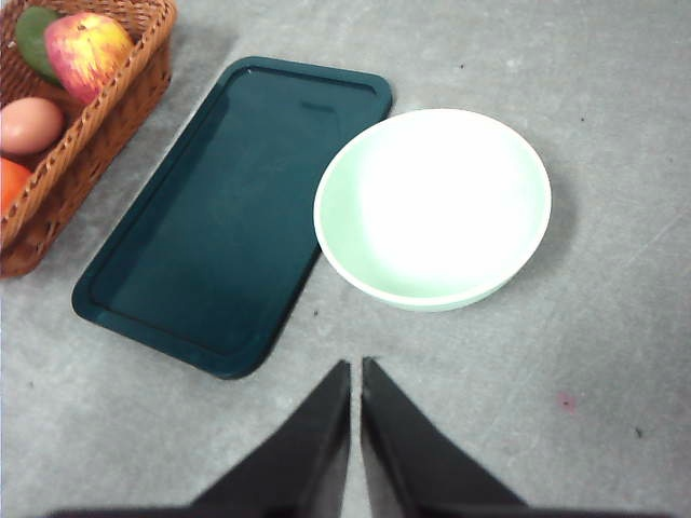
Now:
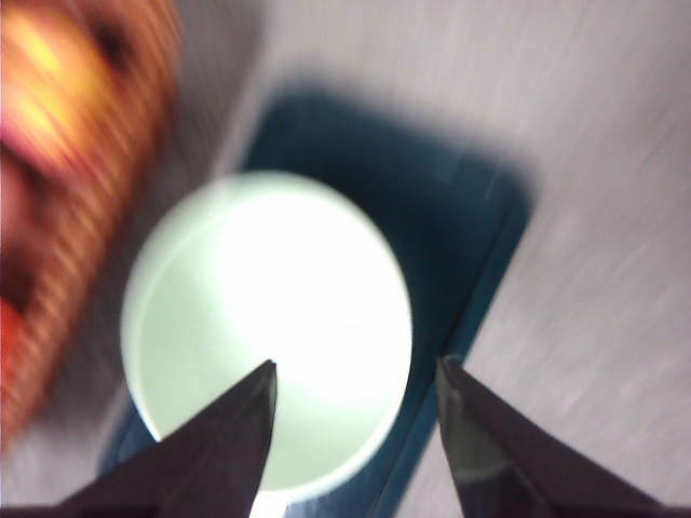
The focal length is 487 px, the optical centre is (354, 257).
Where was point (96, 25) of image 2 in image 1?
[133, 29]
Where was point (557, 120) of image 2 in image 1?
[397, 65]
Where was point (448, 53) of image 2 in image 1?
[336, 43]
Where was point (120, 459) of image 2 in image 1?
[93, 282]
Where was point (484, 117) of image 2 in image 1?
[356, 68]
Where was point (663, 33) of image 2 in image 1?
[450, 24]
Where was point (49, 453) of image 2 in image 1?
[34, 294]
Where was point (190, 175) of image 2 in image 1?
[176, 114]
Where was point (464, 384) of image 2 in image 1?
on the gripper
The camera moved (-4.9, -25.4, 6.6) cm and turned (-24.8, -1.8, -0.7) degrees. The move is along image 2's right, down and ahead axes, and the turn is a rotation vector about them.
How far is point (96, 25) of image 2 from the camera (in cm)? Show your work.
In image 1: (133, 29)
Lens distortion: small
Corrected for the turn = (133, 29) rotated by (24.8, 1.8, 0.7) degrees = (73, -317)
Parallax in y = -317 - 25 = -342 px
Pixels from centre = -317 - 257 = -574 px
Depth = (focal length × move down - pixels from centre × move ahead) / parallax = (487 × (-25.4) - (-574) × 6.6) / (-342) = (-12369.8 - (-3788.4)) / (-342) = -8581.4 / (-342) = 25.1 cm
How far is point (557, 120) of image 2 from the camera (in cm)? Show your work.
In image 1: (397, 65)
Lens distortion: small
Corrected for the turn = (397, 65) rotated by (24.8, 1.8, 0.7) degrees = (435, -254)
Parallax in y = -254 - 120 = -374 px
Pixels from centre = -254 - 257 = -511 px
Depth = (focal length × move down - pixels from centre × move ahead) / parallax = (487 × (-25.4) - (-511) × 6.6) / (-374) = (-12369.8 - (-3372.6)) / (-374) = -8997.2 / (-374) = 24.1 cm
